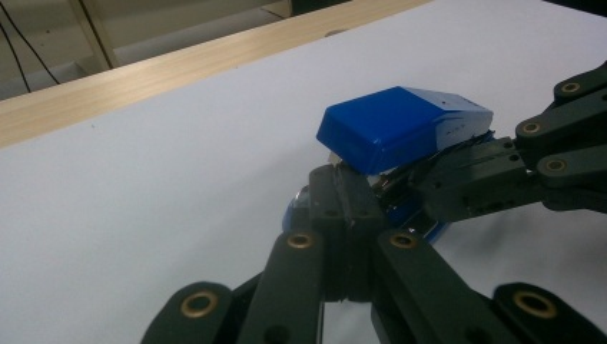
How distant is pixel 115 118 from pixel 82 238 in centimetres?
9.1

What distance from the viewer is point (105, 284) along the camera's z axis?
127 millimetres

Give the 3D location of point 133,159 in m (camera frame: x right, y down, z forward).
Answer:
(-0.096, -0.007, 0.175)

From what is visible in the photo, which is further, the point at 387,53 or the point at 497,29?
the point at 497,29

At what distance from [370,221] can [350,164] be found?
28 millimetres

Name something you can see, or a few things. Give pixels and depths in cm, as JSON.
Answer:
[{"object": "stapler", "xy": [401, 125], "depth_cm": 9.9}]

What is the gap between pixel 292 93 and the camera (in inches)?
8.91

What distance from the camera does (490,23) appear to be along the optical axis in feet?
1.08

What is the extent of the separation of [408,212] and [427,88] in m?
0.15

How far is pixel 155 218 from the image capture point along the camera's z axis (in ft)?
0.49

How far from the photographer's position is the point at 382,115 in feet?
0.34

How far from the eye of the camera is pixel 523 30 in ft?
1.05

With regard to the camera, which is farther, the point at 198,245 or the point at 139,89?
the point at 139,89

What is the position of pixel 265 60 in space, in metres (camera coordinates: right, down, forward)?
(-0.032, -0.092, 0.257)

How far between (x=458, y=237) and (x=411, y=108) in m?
0.07

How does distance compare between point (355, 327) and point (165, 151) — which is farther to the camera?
point (165, 151)

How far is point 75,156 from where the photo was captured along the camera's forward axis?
0.575 ft

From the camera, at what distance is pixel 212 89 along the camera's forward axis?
0.743 ft
